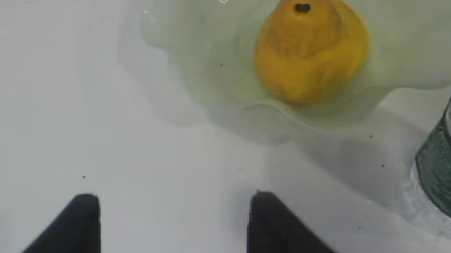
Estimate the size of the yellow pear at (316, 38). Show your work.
True size ≈ 7.2 cm
Endpoints: (273, 93), (344, 4)
Size in pixels = √((344 - 273)² + (93 - 4)²) = 114 px
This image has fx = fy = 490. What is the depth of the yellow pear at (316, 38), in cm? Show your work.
Depth = focal length · true size / size in pixels = 490 · 7.2 / 114 = 30.9 cm
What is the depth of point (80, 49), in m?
0.41
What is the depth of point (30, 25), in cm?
43.8
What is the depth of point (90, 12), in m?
0.43
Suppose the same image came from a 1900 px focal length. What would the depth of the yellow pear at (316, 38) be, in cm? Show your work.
Depth = focal length · true size / size in pixels = 1900 · 7.2 / 114 = 120.0 cm
